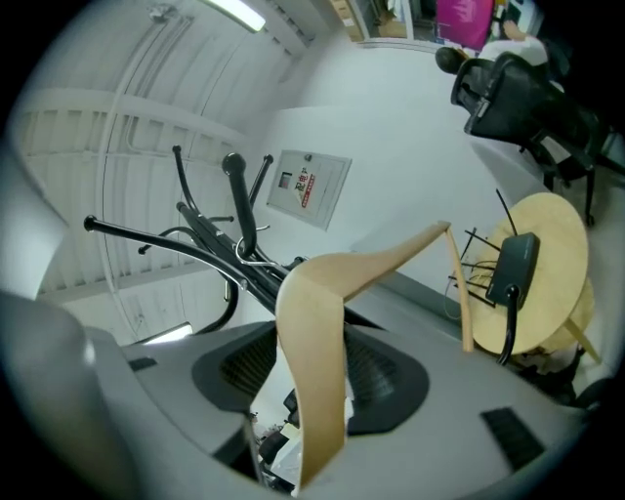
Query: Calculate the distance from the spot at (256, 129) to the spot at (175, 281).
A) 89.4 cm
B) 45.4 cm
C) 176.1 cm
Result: C)
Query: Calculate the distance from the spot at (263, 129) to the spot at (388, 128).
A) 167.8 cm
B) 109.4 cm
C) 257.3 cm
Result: B)
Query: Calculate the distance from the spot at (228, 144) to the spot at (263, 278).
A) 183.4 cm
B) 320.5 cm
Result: A)
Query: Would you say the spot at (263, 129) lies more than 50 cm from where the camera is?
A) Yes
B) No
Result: A)
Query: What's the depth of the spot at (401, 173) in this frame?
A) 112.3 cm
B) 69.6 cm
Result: B)
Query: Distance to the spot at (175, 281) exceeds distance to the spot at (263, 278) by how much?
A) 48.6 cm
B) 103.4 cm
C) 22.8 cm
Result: B)
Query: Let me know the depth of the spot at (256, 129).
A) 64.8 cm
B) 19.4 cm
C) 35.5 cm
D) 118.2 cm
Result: D)
